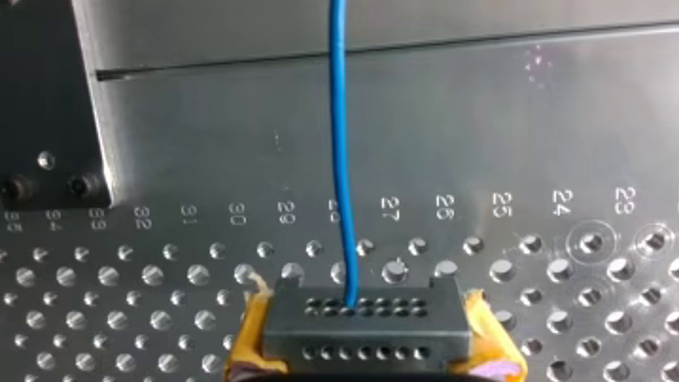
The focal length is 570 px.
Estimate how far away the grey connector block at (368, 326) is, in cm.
11.1
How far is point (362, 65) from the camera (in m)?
0.197
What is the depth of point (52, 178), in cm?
22.6
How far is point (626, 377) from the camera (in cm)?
21.2
